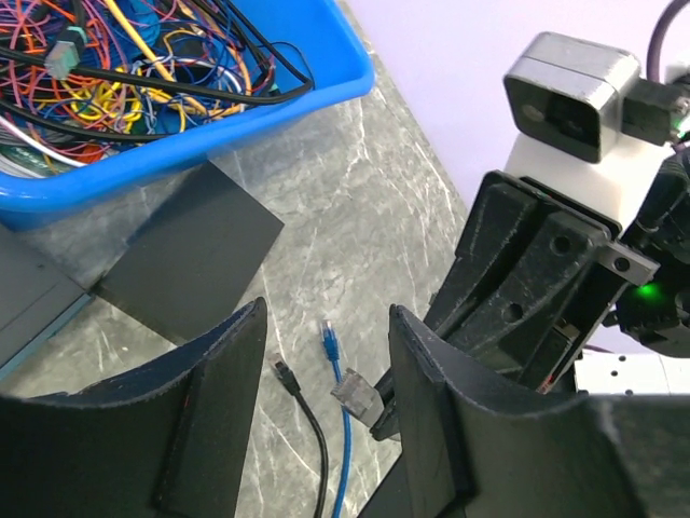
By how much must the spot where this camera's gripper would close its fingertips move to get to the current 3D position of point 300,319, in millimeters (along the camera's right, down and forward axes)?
(-39, 43, 295)

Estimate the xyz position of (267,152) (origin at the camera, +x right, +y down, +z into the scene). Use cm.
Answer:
(-8.9, -12.8, 49.4)

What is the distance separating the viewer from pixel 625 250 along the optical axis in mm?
167

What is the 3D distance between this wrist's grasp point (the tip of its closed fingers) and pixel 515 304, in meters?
0.08

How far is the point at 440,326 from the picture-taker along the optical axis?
0.609ft

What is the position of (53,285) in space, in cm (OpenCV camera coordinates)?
(-19.2, 1.6, 27.6)

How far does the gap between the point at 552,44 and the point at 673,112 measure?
0.158 ft

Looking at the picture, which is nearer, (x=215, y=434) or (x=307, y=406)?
(x=215, y=434)

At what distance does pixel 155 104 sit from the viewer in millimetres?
367

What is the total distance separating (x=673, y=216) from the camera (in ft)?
0.67

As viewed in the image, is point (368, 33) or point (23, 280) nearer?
point (23, 280)

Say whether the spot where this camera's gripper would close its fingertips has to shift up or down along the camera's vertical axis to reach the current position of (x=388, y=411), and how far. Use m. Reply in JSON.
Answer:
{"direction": "down", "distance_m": 0.045}

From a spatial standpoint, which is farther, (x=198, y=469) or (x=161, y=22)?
(x=161, y=22)

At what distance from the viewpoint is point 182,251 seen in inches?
14.21

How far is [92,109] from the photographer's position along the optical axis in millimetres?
320

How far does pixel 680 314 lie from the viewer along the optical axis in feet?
0.79

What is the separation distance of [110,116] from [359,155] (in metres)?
0.34

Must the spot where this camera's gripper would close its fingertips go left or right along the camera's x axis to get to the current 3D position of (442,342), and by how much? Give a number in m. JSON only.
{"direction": "right", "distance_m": 0.031}

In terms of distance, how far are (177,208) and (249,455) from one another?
0.737 ft

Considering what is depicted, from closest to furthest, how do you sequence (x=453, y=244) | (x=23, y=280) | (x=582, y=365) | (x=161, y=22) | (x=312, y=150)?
(x=23, y=280)
(x=161, y=22)
(x=582, y=365)
(x=312, y=150)
(x=453, y=244)

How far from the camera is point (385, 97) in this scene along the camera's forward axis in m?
0.70

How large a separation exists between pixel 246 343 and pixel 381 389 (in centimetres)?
8.2

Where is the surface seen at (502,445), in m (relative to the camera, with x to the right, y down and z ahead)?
(0.018, 0.021, 0.048)

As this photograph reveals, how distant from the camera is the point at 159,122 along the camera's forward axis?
0.37 m

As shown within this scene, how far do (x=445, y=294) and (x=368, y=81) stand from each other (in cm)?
32.6

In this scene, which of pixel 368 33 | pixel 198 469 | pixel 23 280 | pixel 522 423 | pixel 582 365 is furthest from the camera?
pixel 368 33

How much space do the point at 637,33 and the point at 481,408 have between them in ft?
2.24
